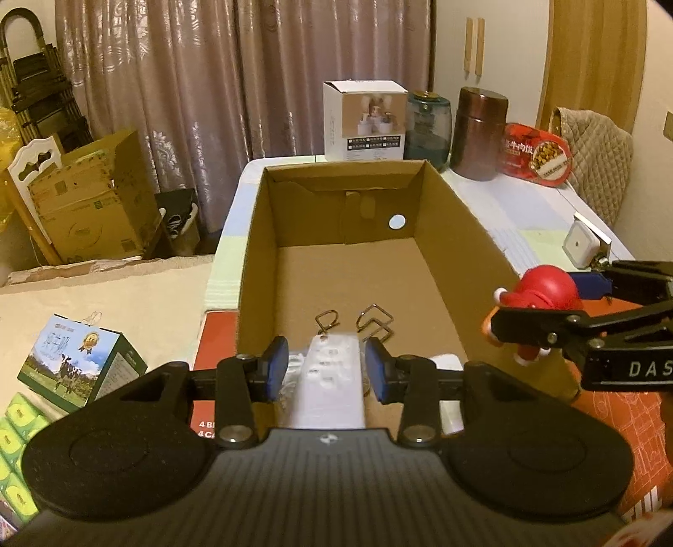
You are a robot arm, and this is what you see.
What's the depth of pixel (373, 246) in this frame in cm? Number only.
44.9

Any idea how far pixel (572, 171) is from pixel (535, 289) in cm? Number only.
80.8

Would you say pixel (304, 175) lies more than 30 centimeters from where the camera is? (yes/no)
yes

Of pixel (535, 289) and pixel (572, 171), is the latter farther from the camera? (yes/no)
yes

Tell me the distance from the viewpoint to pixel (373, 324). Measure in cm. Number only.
34.8

